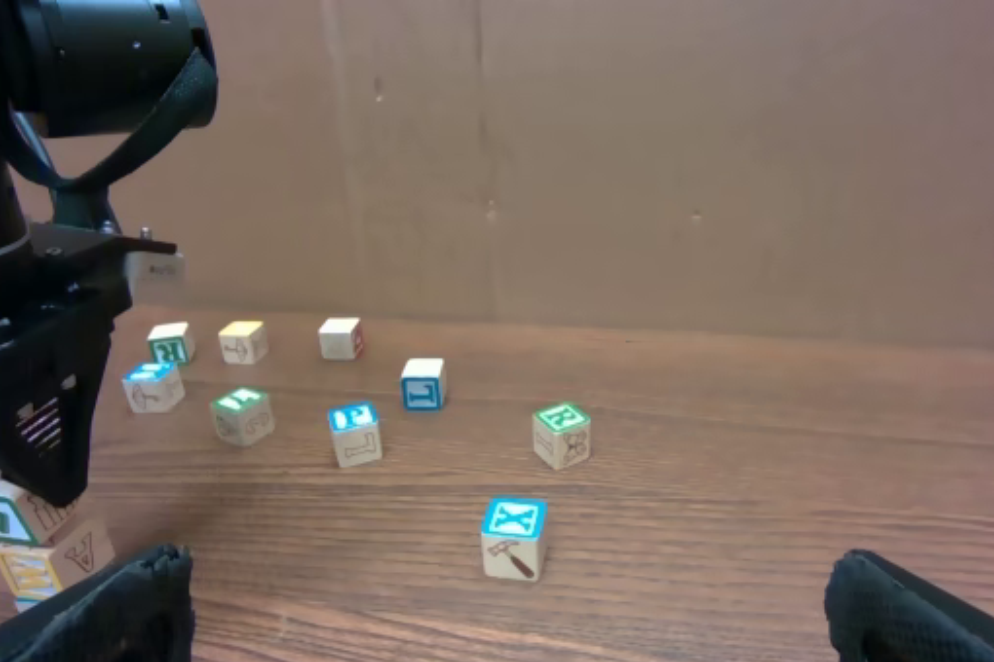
1. If the cream cube at pixel (244, 337) were pushed to the blue-faced cube at pixel (513, 528), would it move closer to the viewer or farther from the viewer?
Options: farther | closer
closer
2. Which side of the image would the blue-faced cube at pixel (513, 528) move toward on its way to the cream cube at pixel (244, 337), the left or the right?
Options: right | left
left
3. Relative to the cream cube at pixel (244, 337), which way is the green-faced cube at pixel (560, 421) in the photo: right or left?
Options: left | right
right
4. On screen, must the green-faced cube at pixel (560, 421) move down or up to reach the blue-faced cube at pixel (513, 528)?
Options: down | up
down
5. Please say whether the green-faced cube at pixel (560, 421) is too wide for gripper fingers that open to 20 mm.
Options: No | Yes
Yes
6. Would the blue-faced cube at pixel (513, 528) turn out narrow enough for fingers spreading to 20 mm?
Options: No | Yes
No
